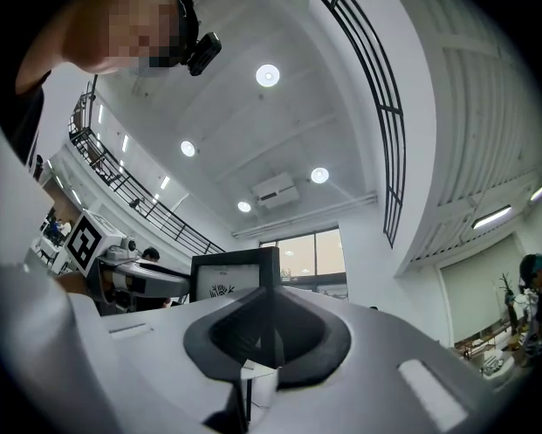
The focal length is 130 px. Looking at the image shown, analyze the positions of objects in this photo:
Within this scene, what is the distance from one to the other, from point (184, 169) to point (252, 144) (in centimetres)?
317.4

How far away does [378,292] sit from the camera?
7.725 ft

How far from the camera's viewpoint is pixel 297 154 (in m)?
4.188

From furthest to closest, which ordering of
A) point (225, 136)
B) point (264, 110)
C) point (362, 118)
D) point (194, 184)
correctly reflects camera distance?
point (194, 184) → point (225, 136) → point (264, 110) → point (362, 118)

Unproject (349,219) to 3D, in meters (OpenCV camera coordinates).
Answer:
(2.659, 0.077, 4.081)

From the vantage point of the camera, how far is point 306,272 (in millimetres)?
4057

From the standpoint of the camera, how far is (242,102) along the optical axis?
3294 millimetres

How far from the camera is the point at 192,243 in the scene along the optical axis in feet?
15.253

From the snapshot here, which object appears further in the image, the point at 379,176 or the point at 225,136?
the point at 225,136

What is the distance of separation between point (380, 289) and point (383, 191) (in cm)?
246.9

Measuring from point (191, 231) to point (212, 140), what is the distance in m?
3.594

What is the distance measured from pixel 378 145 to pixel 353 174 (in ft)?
6.668

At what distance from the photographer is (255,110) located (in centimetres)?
343.7

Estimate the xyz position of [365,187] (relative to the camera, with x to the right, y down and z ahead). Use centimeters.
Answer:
(307.1, -98.4, 372.9)

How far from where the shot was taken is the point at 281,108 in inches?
130.83

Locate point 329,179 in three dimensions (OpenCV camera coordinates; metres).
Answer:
(2.131, -1.377, 4.499)

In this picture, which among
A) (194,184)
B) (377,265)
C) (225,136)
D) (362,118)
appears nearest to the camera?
(362,118)

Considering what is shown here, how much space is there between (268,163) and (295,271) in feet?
12.904

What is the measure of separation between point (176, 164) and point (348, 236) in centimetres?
704.0

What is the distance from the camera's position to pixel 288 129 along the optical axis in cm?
373.7

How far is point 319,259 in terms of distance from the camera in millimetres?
4114

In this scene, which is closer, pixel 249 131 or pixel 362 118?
pixel 362 118
